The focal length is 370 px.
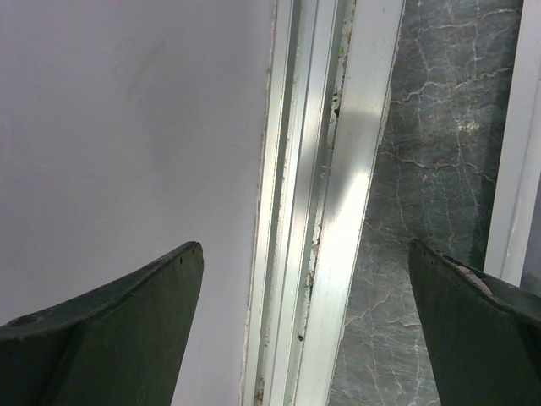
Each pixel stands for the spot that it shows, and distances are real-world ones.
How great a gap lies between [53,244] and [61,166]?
0.091ft

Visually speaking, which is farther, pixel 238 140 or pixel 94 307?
pixel 238 140

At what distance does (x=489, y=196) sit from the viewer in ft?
0.411

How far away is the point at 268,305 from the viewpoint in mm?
257

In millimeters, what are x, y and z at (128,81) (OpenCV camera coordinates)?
(-53, -45, 143)

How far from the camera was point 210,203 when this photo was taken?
206 mm

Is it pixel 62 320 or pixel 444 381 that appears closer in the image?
pixel 62 320

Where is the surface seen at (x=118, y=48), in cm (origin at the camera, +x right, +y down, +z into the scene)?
(-5.3, -5.5, 13.5)

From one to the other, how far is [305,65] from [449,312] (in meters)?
0.138

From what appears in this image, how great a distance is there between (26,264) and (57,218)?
0.017 metres

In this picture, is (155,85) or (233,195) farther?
(233,195)

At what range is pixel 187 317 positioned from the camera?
131 millimetres

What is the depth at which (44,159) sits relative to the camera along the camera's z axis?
0.412ft

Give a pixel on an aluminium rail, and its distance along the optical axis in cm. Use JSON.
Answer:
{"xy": [343, 212], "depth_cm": 16.7}

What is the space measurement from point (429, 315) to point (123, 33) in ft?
0.478

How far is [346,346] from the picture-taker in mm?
177

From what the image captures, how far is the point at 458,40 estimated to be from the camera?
119 millimetres

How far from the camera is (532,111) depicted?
11.2cm
